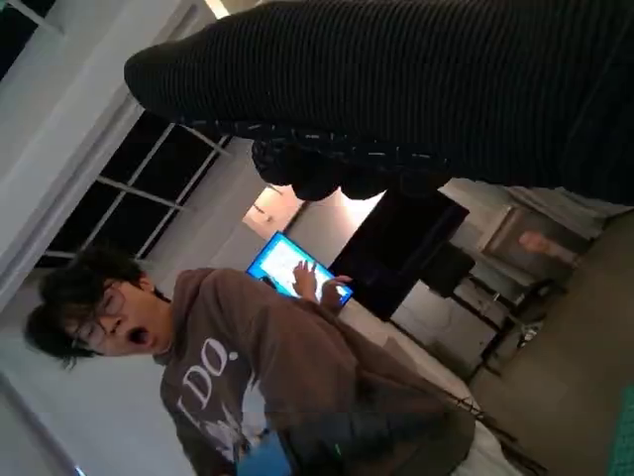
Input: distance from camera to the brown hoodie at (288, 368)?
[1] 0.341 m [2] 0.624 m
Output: 2
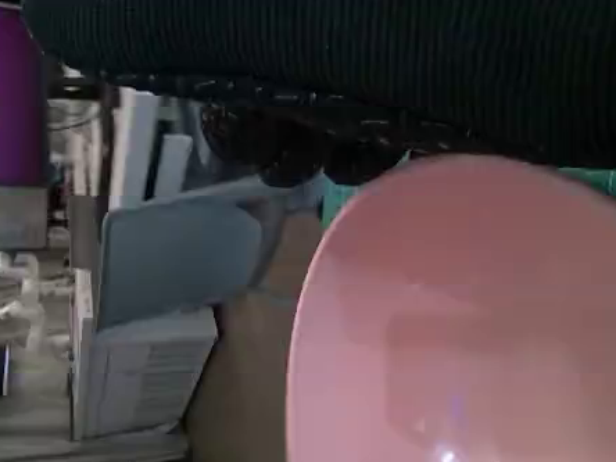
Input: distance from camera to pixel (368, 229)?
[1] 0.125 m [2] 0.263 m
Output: 1
